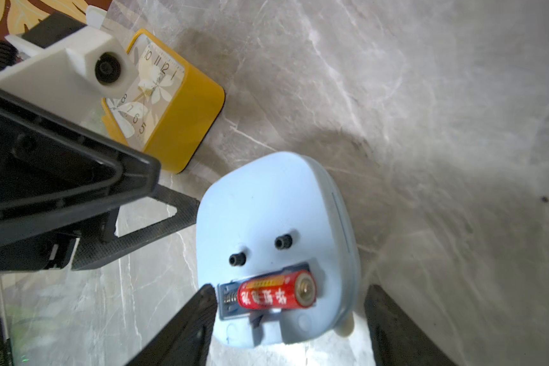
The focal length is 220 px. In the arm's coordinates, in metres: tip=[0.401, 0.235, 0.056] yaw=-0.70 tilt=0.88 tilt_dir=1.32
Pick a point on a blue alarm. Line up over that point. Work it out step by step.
Blue alarm: at (271, 214)
Going straight down, the gripper lands at: (290, 296)
Error right in the image ≈ -0.012 m
Error up in the image ≈ 0.034 m
Image right, in the arm's axes = (cos(yaw), sin(yaw)) = (cos(-0.70), sin(-0.70)) = (0.765, -0.644)
Image up, in the arm's axes = (-sin(yaw), cos(yaw)) = (0.644, 0.765)
Move = error right × image right + error up × image up = -0.012 × (0.765, -0.644) + 0.034 × (0.644, 0.765) = (0.013, 0.034) m
Goal = tip + move = (0.401, 0.235) + (0.013, 0.034) = (0.414, 0.269) m
Length of the move = √(0.013² + 0.034²) = 0.036 m
Lined up already (within 0.02 m)? 0.036 ≥ 0.02, so no
